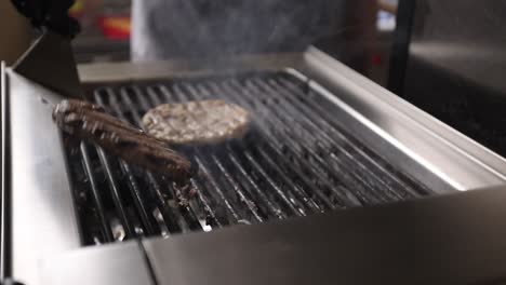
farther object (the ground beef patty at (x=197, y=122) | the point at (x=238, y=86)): The point at (x=238, y=86)
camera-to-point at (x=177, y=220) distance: 73.8 centimetres
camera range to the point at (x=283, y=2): 136.3 centimetres
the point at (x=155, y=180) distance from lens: 79.7 centimetres
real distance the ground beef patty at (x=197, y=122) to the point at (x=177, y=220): 20.0 centimetres
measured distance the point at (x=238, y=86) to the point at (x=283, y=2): 34.6 centimetres
